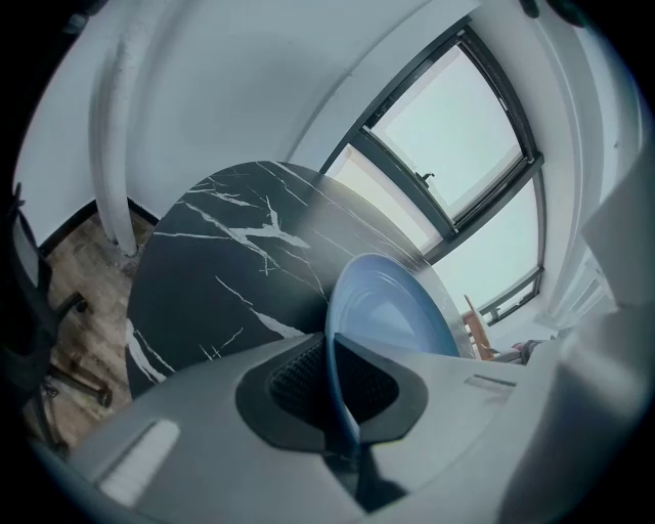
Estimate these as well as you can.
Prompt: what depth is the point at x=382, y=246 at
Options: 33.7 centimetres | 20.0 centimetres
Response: 33.7 centimetres

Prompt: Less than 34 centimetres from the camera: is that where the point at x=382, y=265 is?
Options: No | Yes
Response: Yes

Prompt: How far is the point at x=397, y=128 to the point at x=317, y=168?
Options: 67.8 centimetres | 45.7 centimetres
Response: 45.7 centimetres

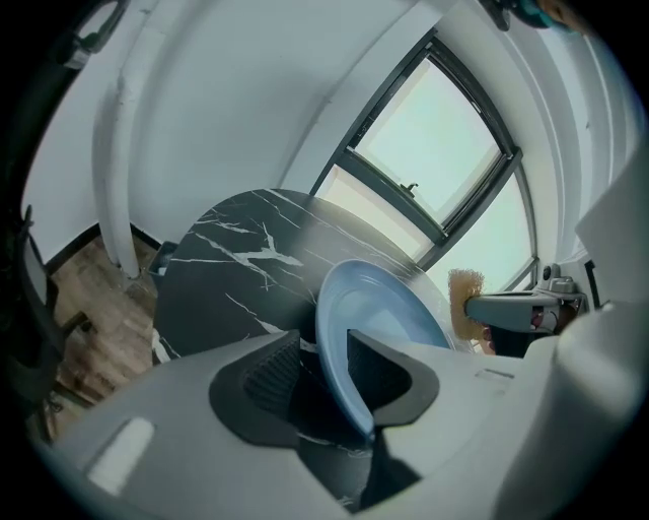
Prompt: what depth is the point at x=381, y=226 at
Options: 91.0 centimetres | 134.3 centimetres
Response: 91.0 centimetres

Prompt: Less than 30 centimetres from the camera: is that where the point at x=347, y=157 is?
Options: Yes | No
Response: No

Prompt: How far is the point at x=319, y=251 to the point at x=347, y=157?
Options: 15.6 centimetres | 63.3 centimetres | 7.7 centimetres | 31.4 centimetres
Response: 63.3 centimetres

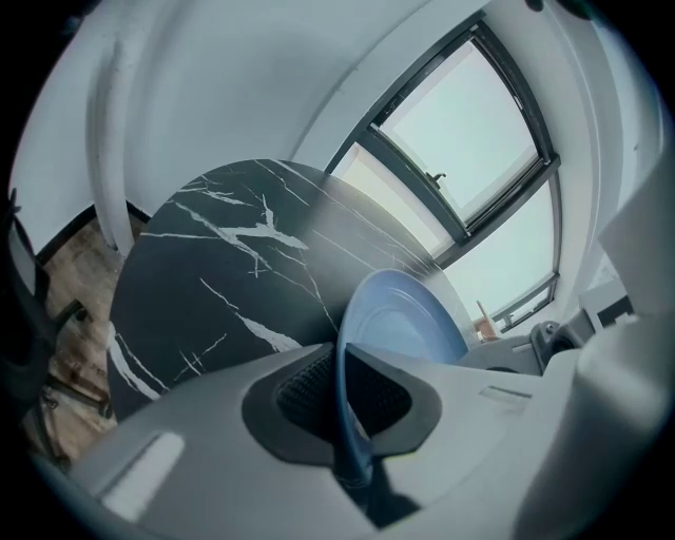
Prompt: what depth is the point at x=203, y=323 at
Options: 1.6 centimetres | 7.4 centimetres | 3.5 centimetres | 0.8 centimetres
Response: 7.4 centimetres

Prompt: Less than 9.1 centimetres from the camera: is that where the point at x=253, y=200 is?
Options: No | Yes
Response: No

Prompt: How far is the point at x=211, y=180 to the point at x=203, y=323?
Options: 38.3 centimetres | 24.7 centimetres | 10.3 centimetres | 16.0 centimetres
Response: 16.0 centimetres

